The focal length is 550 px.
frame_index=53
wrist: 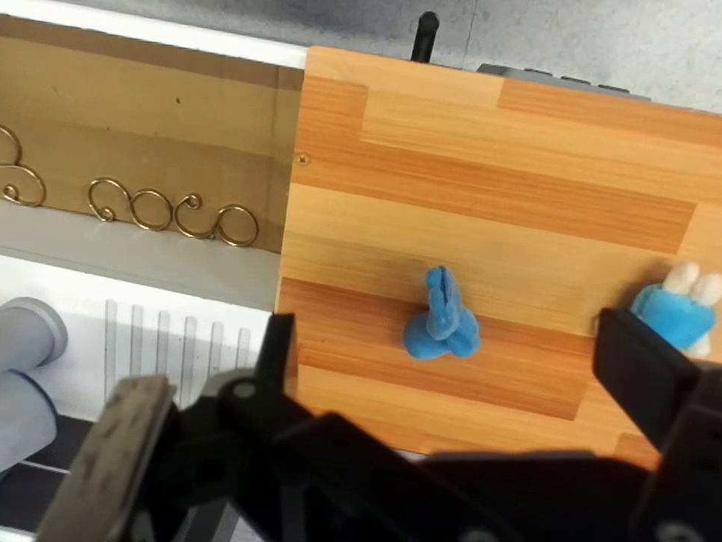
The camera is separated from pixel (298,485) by 93 mm.
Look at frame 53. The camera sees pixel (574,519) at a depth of 82 mm.
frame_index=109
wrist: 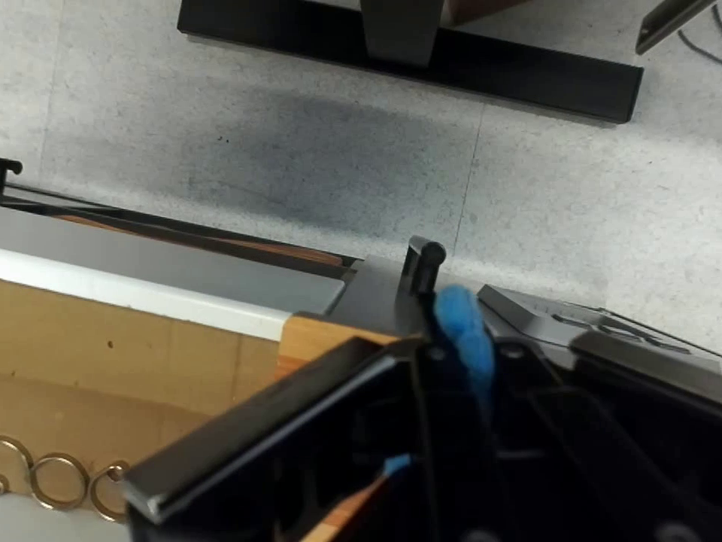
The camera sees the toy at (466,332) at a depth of 140 mm.
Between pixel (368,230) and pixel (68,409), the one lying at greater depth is pixel (368,230).
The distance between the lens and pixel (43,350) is 324 mm.
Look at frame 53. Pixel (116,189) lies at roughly 457 mm from the camera.
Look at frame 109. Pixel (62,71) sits 813 mm from the camera.
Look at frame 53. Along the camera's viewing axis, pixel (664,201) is 306 mm out.
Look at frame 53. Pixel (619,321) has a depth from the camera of 149 mm.
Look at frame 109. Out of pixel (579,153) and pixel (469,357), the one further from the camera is pixel (579,153).
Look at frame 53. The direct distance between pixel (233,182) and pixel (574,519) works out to 403 mm.
